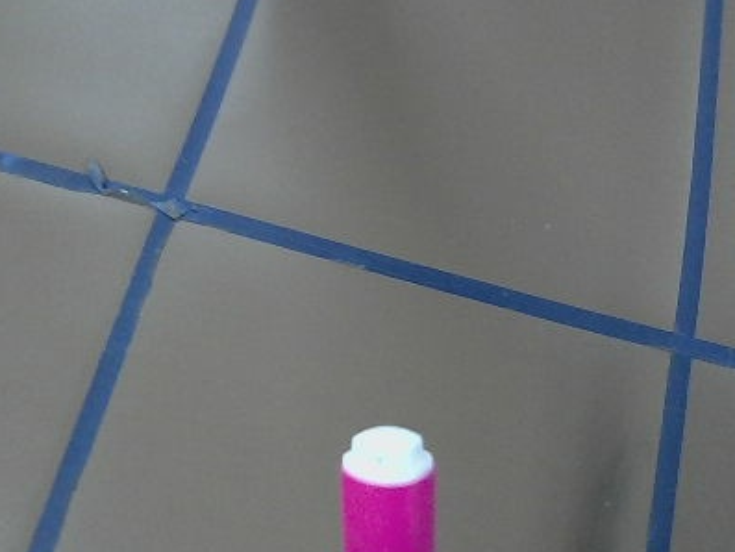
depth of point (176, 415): 0.36 metres.
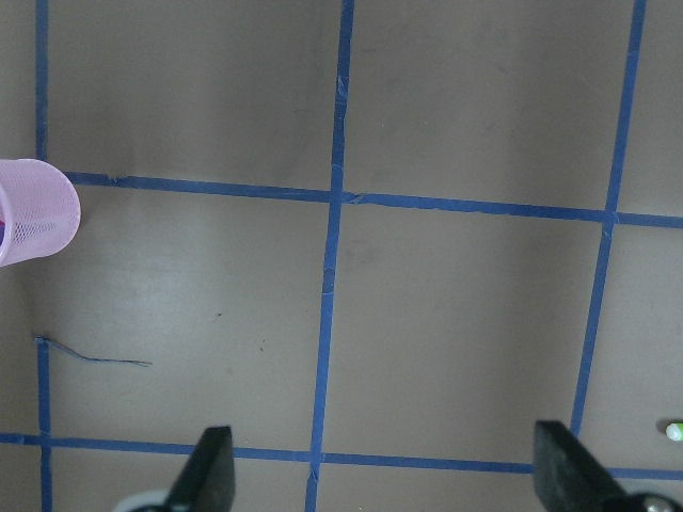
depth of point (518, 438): 0.46 metres.
